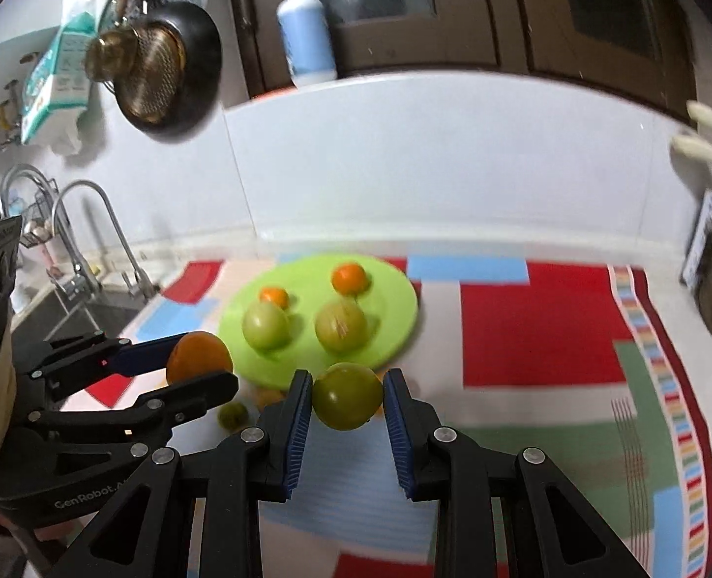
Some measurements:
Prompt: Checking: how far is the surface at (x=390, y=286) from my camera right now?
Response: Roughly 0.349 m from the viewpoint.

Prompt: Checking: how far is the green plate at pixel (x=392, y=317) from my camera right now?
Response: Roughly 0.306 m from the viewpoint.

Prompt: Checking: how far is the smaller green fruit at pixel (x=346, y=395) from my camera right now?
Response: Roughly 0.115 m from the viewpoint.

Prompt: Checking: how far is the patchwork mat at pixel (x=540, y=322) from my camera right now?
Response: Roughly 0.282 m from the viewpoint.

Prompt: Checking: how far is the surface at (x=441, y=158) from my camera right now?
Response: Roughly 0.330 m from the viewpoint.

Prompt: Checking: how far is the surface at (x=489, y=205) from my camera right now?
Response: Roughly 0.349 m from the viewpoint.

